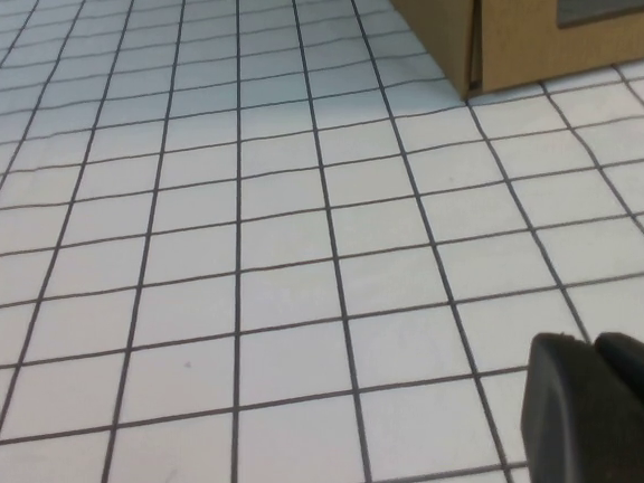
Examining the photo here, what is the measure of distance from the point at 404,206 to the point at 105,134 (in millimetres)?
206

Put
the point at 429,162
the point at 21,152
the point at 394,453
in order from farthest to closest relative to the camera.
the point at 21,152
the point at 429,162
the point at 394,453

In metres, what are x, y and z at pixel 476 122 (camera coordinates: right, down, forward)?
(0.087, -0.067, 0.384)

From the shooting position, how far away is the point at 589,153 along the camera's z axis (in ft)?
1.143

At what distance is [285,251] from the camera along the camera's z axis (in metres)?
0.326

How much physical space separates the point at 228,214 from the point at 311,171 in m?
0.052

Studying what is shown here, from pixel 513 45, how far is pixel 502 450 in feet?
0.775

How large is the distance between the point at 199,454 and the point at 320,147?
196 millimetres

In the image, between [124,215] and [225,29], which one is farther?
[225,29]

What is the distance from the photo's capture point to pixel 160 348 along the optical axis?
0.950ft

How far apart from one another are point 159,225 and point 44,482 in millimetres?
144

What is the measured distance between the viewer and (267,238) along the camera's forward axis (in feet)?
1.098

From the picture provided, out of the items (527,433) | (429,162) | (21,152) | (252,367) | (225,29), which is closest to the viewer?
(527,433)

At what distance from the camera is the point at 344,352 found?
275 millimetres

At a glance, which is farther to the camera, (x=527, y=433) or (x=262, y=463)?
(x=262, y=463)

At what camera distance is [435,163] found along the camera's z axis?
1.183ft

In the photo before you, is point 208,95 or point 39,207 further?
point 208,95

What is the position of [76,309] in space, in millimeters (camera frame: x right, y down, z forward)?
(-112, 31, 314)

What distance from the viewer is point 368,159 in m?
0.373

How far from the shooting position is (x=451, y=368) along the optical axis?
262mm

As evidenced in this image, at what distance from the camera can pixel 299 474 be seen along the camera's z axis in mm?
237

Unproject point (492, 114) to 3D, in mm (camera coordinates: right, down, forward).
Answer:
(97, -72, 387)

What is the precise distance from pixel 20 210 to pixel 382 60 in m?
0.243
